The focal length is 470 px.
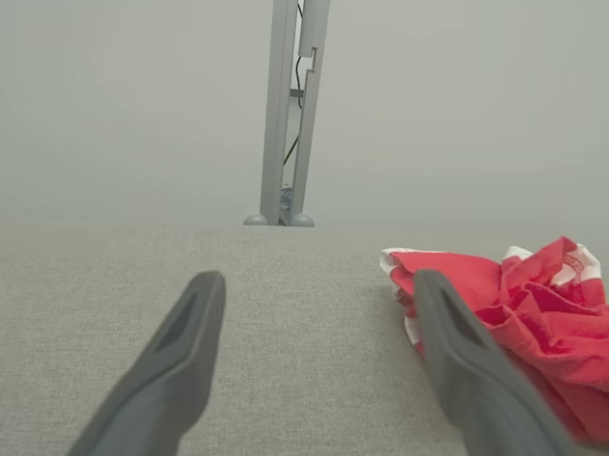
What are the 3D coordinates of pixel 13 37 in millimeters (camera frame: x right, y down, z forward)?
(-368, -243, 620)

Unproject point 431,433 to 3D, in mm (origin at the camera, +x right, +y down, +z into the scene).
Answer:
(65, 104, 234)

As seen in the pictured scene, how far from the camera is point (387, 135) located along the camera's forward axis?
2.428 ft

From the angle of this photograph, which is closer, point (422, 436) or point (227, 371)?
point (422, 436)

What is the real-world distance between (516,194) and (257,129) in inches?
17.82

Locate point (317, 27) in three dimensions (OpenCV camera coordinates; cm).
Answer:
(1.7, -27.5, 66.0)

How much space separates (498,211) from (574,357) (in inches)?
25.52

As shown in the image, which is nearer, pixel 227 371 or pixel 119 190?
pixel 227 371

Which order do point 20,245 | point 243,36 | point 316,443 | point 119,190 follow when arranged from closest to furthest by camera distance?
point 316,443 < point 20,245 < point 243,36 < point 119,190

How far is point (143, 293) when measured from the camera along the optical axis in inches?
12.73

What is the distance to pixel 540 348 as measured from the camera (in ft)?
0.81

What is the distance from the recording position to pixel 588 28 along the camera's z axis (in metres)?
0.69

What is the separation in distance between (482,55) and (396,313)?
1.716 feet

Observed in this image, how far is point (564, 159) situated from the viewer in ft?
2.56

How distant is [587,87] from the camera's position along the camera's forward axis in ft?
2.38

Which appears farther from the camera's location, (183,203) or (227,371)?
(183,203)

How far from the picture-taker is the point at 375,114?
0.72 metres

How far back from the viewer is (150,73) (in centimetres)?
65.7

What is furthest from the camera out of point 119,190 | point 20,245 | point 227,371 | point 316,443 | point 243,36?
point 119,190

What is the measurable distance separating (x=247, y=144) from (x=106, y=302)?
0.44 metres

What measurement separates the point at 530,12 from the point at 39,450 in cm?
75.8

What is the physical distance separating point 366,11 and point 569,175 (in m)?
0.45

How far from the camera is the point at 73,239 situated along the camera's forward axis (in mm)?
395
